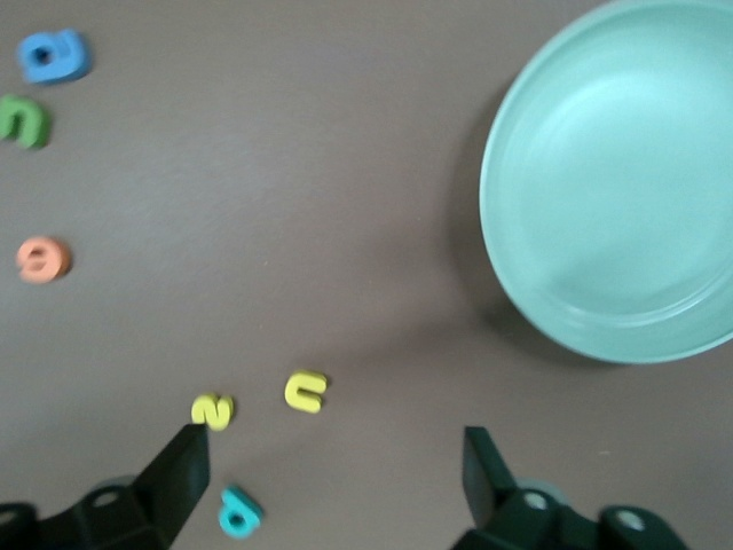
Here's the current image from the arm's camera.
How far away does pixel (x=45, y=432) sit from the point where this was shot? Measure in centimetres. 29.4 cm
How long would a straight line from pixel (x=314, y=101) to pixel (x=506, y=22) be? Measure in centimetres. 11.9 cm
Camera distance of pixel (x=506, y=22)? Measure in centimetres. 25.2 cm
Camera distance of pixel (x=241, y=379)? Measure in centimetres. 28.8 cm
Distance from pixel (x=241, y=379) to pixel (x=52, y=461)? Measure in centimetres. 14.4 cm
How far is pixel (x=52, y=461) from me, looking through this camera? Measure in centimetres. 29.8 cm
